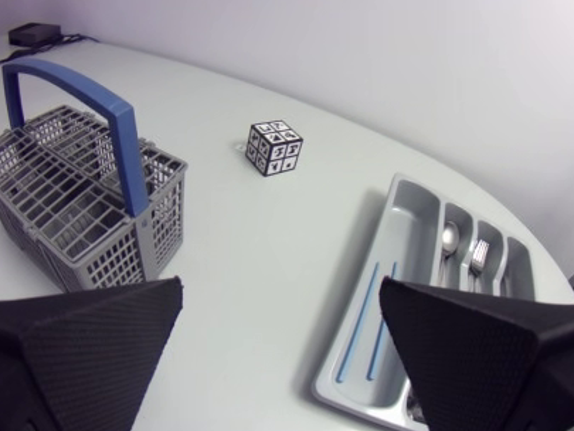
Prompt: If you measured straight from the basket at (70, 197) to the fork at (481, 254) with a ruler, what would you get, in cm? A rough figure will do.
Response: ~55 cm

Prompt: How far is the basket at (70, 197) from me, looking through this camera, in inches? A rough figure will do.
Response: ~9 in

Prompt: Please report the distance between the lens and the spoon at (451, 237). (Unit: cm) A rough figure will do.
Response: ~46 cm

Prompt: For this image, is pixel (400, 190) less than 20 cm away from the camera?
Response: no

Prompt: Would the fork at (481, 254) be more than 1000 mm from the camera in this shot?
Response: no

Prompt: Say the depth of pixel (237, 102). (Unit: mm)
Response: ~650 mm

